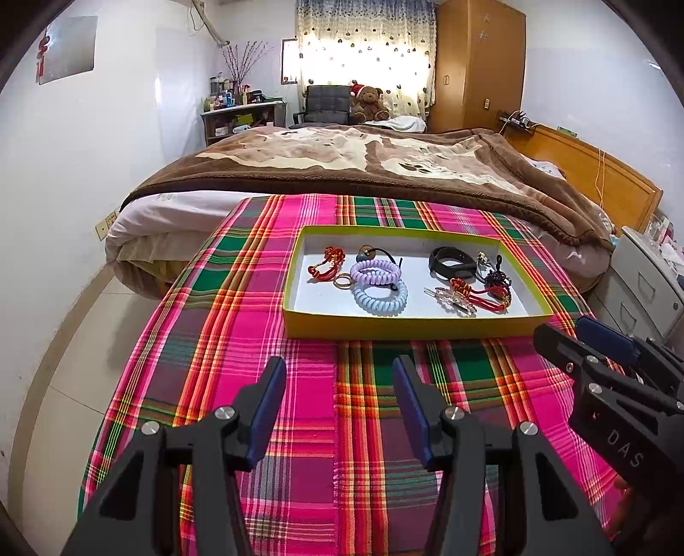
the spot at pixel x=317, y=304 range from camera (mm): 258
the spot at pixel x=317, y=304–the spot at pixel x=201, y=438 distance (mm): 201
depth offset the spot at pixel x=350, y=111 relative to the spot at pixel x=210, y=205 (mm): 1487
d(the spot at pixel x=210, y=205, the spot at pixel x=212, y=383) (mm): 493
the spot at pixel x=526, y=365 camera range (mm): 206
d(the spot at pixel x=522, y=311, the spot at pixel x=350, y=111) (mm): 2476
